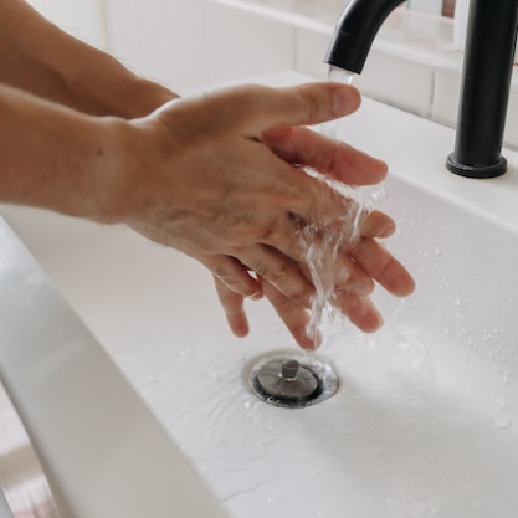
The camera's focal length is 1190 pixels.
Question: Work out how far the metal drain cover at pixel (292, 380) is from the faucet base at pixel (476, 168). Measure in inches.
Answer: Between the metal drain cover at pixel (292, 380) and the faucet base at pixel (476, 168), the distance is 8.5 inches.

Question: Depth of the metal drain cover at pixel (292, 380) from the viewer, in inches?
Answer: The metal drain cover at pixel (292, 380) appears at a camera distance of 36.4 inches.

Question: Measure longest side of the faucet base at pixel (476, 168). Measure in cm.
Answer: The physical length of the faucet base at pixel (476, 168) comes to roughly 4.6 centimeters.

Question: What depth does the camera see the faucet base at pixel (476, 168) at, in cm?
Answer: The range from the camera to the faucet base at pixel (476, 168) is 90.2 centimeters.

